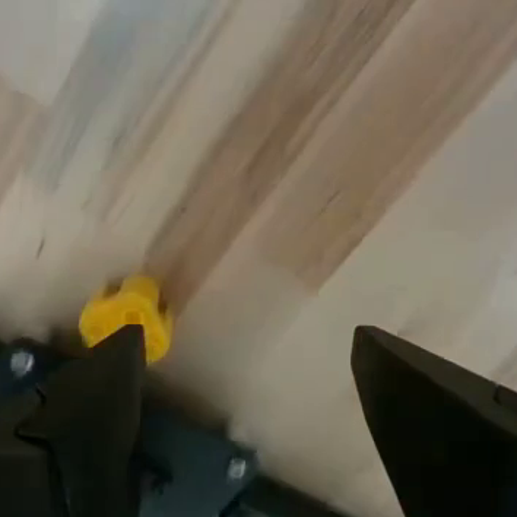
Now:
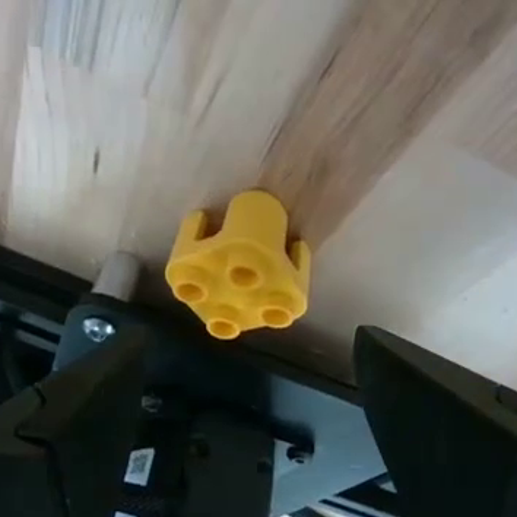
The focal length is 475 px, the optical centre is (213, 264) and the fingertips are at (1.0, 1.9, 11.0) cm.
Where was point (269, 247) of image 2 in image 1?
[149, 301]
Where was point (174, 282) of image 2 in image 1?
[86, 325]
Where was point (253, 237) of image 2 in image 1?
[139, 293]
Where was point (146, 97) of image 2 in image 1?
[84, 210]
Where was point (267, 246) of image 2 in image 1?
[148, 299]
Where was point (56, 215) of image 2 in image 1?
out of view
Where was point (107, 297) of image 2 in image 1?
[33, 340]
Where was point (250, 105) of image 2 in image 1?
[141, 222]
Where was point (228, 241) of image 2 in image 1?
[123, 295]
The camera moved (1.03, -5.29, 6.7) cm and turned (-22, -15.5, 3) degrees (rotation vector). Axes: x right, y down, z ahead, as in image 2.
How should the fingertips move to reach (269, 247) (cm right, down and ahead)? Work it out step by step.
Match in image 1: (149, 301)
Lens distortion: small
With the camera's turn undone = (149, 301) rotated by (22, 15.5, -3) degrees = (277, 113)
Parallax in y = 113 - 247 = -134 px
Pixels from centre = 113 - 264 = -151 px
Depth = (focal length · move down - pixels from centre · move ahead) / parallax = (475 · (-5.29) - (-151) · 6.7) / (-134) = (-2512.75 - (-1011.7)) / (-134) = -1501.05 / (-134) = 11.2 cm
Right of the camera = (x - centre x) · depth / focal length = (269 - 213) · 11.2 / 475 = 1.3 cm
Down from the camera = (y - centre y) · depth / focal length = (247 - 264) · 11.2 / 475 = -0.4 cm
From the fingertips = (right, down, depth) - fingertips = (1.3, -0.4, 11.2) - (1.0, 1.9, 11.0) = (0.3, -2.3, 0.2) cm
Is that point where the fingertips would close? no
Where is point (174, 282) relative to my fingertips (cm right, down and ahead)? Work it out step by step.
Match in image 1: (86, 325)
Lens distortion: small
With the camera's turn undone = (86, 325) rotated by (22, 15.5, -3) degrees = (216, 143)
Parallax in y = 143 - 282 = -139 px
Pixels from centre = 143 - 264 = -121 px
Depth = (focal length · move down - pixels from centre · move ahead) / parallax = (475 · (-5.29) - (-121) · 6.7) / (-139) = (-2512.75 - (-810.7)) / (-139) = -1702.05 / (-139) = 12.2 cm
Right of the camera = (x - centre x) · depth / focal length = (174 - 213) · 12.2 / 475 = -1.0 cm
Down from the camera = (y - centre y) · depth / focal length = (282 - 264) · 12.2 / 475 = 0.5 cm
From the fingertips = (right, down, depth) - fingertips = (-1.0, 0.5, 12.2) - (1.0, 1.9, 11.0) = (-2.0, -1.4, 1.2) cm
Is that point where the fingertips would close? no
